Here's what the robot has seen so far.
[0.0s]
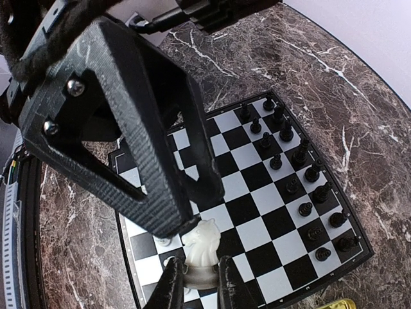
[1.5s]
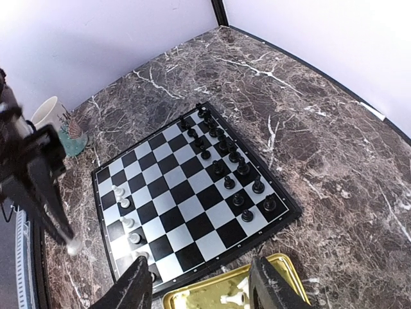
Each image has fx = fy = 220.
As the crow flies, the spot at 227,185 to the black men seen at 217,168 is 3.4 centimeters.
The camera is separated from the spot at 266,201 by 27.7 centimeters.
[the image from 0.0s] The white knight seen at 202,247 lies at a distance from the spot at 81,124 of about 7.5 centimeters.
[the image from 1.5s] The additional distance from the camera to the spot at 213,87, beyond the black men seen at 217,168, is 15.0 centimeters.
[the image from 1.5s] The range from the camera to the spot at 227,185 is 30.8 centimeters.
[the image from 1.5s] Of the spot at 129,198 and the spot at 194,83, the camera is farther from the spot at 194,83.
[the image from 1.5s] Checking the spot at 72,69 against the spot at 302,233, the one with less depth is the spot at 302,233.
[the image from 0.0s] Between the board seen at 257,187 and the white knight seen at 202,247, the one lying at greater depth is the board.
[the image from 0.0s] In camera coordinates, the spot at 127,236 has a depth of 25.5 centimeters.
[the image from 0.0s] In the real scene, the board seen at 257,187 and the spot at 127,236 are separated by 17.3 centimeters, point to point.
